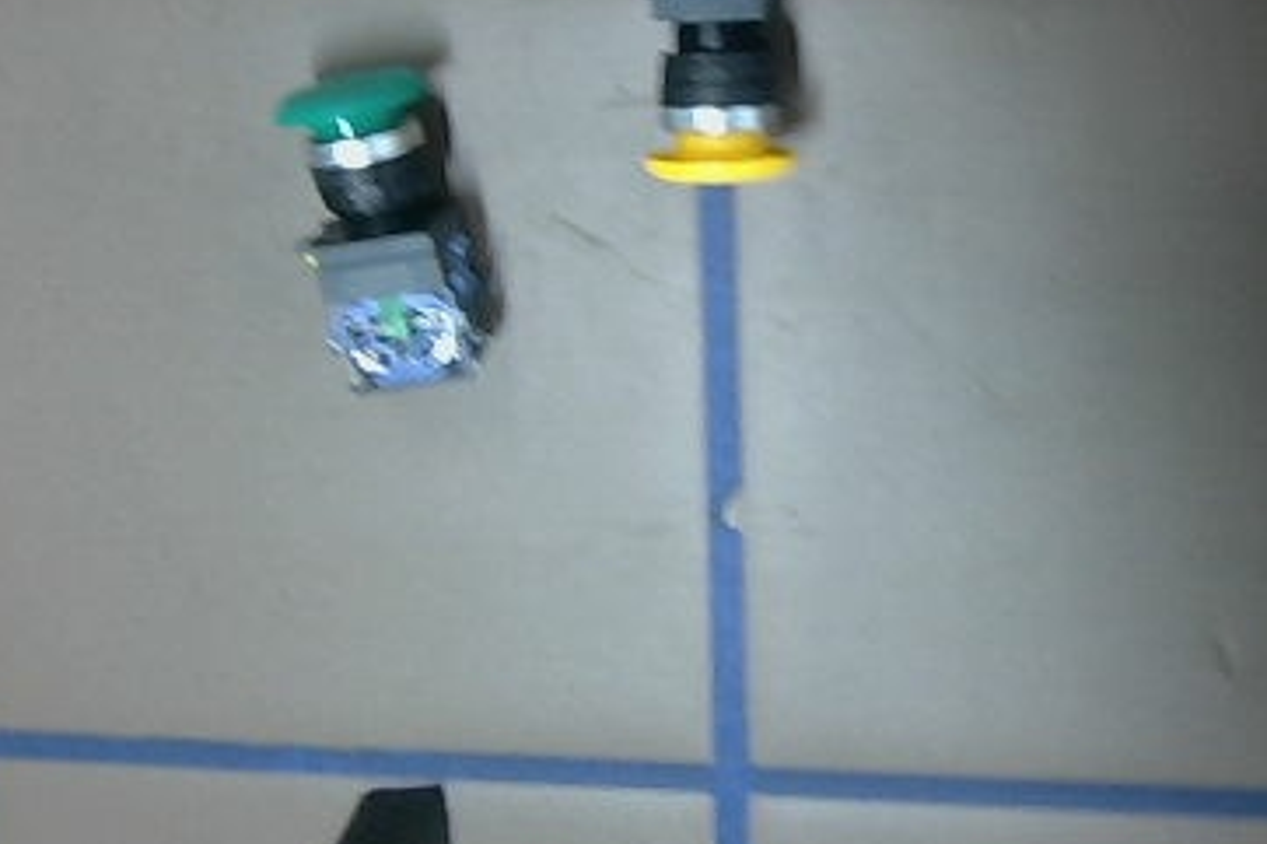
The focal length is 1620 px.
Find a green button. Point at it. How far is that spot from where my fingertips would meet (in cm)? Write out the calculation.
Where the fingertips would meet: pixel (933, 812), depth ≈ 16.0 cm
Green button: pixel (358, 103), depth ≈ 39.7 cm
Forward = object depth - fingertip depth = 39.7 - 16.0 = 23.7 cm
Right of the fingertips ≈ -12.2 cm
Down from the fingertips ≈ -8.9 cm
Total distance = √(forward² + right² + down²) = √(23.7² + (-12.2)² + (-8.9)²) = 28.1 cm
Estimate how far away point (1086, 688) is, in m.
0.454
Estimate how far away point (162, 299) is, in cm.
44.8
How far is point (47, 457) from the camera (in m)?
0.462
